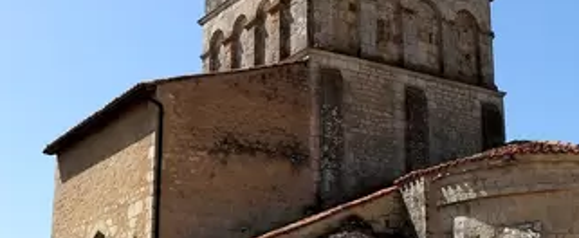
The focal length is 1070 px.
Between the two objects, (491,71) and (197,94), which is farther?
(491,71)

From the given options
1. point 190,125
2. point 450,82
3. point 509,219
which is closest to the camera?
point 509,219

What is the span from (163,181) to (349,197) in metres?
3.61

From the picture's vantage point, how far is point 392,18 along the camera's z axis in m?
22.2

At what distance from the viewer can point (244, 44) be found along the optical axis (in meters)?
23.4

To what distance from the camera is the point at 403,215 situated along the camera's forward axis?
1702 cm

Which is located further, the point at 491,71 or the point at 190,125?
the point at 491,71

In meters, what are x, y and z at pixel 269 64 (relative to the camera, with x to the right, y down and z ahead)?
(-0.40, -1.12, 21.89)

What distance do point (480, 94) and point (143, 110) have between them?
7.32m

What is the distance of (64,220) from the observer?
72.5 ft

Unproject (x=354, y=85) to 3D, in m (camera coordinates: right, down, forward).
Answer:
(1.27, -0.65, 20.83)

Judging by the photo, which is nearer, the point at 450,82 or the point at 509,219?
the point at 509,219

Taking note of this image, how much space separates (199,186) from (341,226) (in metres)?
3.14

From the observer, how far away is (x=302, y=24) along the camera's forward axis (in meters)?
21.3

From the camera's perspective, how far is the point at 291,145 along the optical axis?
64.6 feet

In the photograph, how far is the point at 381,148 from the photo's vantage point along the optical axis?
2071cm

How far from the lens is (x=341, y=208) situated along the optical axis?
659 inches

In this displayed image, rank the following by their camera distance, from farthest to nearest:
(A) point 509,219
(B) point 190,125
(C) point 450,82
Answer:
1. (C) point 450,82
2. (B) point 190,125
3. (A) point 509,219

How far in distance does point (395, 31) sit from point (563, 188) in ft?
24.9

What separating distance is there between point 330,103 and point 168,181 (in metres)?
3.66

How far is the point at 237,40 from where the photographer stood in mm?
23877

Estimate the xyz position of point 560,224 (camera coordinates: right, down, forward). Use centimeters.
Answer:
(389, 152, 1521)

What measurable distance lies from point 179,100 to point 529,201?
21.4 ft
